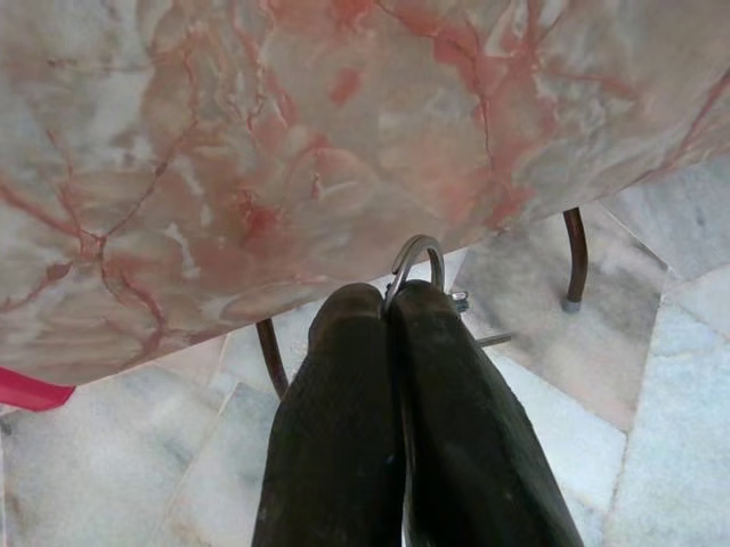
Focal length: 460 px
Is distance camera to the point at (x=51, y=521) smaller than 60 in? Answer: yes
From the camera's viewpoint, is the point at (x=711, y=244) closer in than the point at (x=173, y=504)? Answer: no
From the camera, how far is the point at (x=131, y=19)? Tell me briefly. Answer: I'd estimate 8.2 in.
